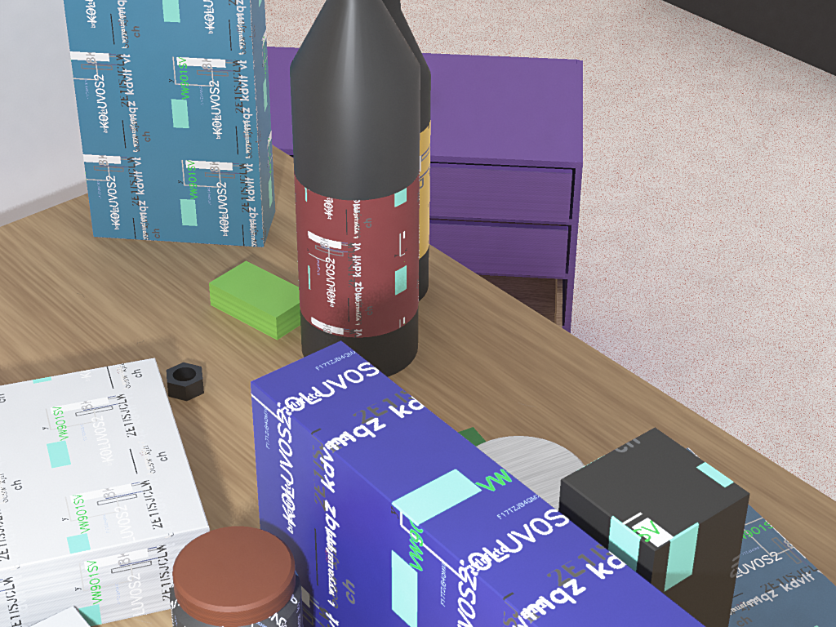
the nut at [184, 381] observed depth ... 119 centimetres
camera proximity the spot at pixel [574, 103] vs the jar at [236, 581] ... the jar at [236, 581]
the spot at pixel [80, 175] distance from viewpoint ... 153 centimetres
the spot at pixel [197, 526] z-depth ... 99 centimetres
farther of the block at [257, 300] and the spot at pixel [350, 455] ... the block at [257, 300]
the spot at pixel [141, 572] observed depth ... 99 centimetres
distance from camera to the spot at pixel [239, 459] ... 114 centimetres
